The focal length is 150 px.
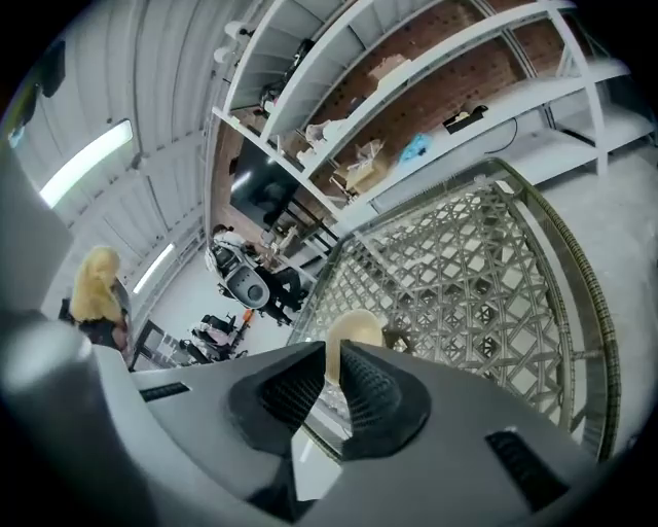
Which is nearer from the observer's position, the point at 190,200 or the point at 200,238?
the point at 190,200

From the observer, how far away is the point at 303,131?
3.956ft

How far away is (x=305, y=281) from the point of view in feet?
7.327

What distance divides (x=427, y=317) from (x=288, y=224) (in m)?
2.328

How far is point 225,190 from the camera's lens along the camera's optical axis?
86.21 inches

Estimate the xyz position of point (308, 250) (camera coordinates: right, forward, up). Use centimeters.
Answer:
(-36.6, 264.5, 21.6)

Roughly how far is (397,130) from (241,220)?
9.346 ft

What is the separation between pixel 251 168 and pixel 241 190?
39.4 centimetres

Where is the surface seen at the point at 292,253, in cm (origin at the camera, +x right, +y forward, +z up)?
(-71.9, 290.2, 18.0)

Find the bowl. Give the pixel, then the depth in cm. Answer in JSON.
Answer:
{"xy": [354, 327], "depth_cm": 24.5}

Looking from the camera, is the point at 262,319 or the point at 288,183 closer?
the point at 288,183

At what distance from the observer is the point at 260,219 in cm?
184.5

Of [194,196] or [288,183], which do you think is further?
[194,196]

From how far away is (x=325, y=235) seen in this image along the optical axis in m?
2.210

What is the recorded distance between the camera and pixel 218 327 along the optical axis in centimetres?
309.6

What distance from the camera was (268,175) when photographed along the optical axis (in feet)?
4.189

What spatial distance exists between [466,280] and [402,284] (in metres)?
0.112

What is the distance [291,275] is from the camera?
6.716ft
